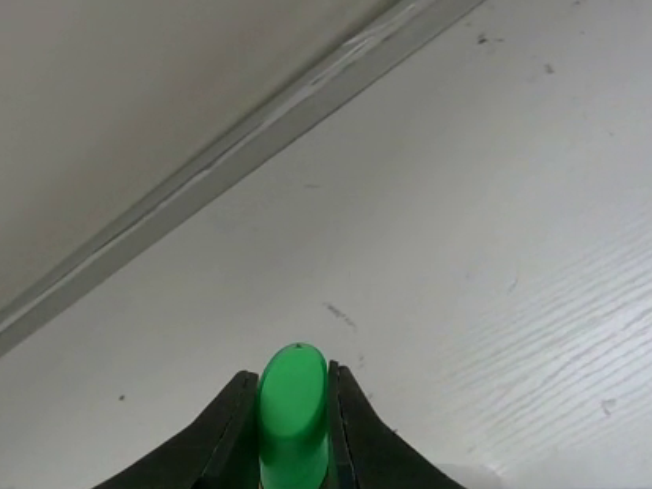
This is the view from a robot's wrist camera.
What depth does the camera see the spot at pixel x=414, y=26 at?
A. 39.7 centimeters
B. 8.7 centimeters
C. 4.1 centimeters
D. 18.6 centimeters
A. 39.7 centimeters
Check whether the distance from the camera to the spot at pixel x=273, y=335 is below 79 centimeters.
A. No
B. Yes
B. Yes
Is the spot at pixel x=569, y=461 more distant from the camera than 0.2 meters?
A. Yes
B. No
A. Yes
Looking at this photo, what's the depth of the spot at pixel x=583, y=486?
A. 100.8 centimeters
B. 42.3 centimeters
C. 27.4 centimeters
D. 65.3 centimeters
C. 27.4 centimeters
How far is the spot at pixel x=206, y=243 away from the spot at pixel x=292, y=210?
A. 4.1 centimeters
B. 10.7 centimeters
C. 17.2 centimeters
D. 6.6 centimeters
D. 6.6 centimeters
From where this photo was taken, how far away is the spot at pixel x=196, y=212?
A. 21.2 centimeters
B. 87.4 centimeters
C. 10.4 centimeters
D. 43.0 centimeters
D. 43.0 centimeters
